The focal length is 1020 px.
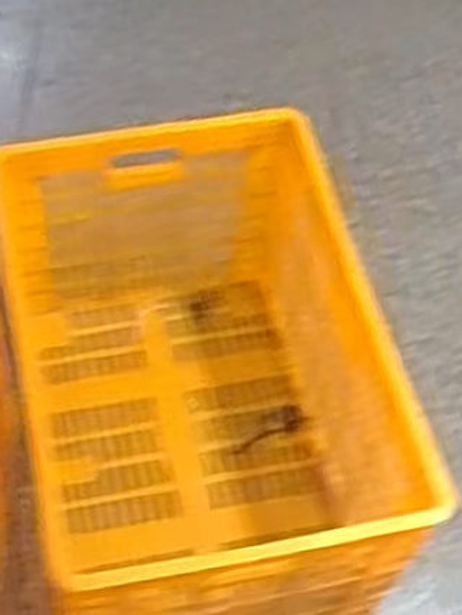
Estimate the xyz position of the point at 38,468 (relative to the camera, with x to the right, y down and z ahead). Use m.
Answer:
(-0.285, 0.237, 1.480)

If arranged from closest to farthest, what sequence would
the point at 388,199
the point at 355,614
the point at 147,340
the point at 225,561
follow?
the point at 225,561, the point at 355,614, the point at 147,340, the point at 388,199

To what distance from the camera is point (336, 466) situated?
146.6cm

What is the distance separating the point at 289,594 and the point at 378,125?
3.244 ft

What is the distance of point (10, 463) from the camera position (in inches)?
56.47

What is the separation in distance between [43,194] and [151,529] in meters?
0.502

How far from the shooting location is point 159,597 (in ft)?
3.682

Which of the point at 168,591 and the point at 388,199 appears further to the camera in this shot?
the point at 388,199

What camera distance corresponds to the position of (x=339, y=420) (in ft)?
4.810

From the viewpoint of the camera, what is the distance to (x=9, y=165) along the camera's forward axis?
4.456 ft

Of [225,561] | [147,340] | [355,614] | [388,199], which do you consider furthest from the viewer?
[388,199]

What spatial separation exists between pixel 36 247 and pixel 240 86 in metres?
0.619

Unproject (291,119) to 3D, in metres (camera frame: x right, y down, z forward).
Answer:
(0.081, -0.253, 1.404)

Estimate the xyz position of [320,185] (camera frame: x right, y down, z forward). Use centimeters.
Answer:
(13.0, -17.7, 151.4)

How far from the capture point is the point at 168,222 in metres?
1.558

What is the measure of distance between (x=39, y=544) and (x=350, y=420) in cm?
48.1

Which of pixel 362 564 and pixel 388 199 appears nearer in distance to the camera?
pixel 362 564

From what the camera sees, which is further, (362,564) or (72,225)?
(72,225)

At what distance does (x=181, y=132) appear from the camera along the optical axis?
4.524ft

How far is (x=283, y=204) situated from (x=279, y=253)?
0.327ft

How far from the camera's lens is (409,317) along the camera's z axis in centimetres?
169.2

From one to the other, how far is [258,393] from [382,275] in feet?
1.033

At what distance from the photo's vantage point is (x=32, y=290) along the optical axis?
1.558 m
